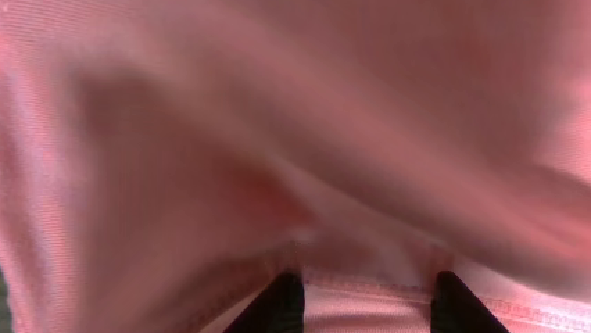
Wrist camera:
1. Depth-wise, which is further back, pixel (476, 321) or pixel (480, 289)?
pixel (480, 289)
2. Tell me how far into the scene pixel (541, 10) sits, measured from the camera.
3.1 in
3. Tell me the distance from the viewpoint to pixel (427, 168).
3.6 in
